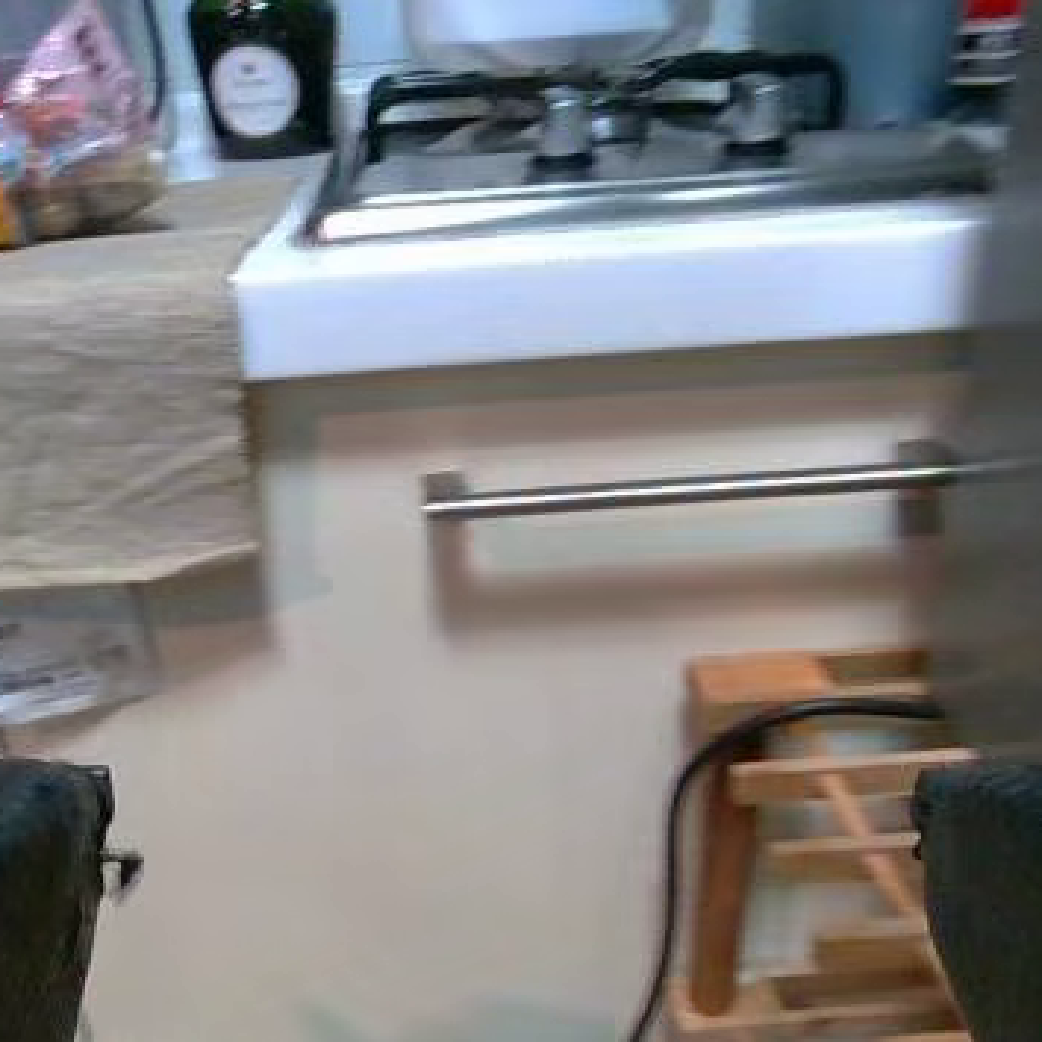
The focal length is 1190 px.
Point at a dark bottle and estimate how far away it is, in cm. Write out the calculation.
Position in the image: (260, 39)
Opposite edges: (201, 73), (331, 73)
Apparent size = 331 - 201 = 130 px
Real size ≈ 8.5 cm
Distance from the camera = focal length × real size / apparent size = 1190 × 8.5 / 130 = 77.8 cm
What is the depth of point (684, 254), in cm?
40.9
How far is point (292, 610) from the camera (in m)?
0.478
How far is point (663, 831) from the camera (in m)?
0.526
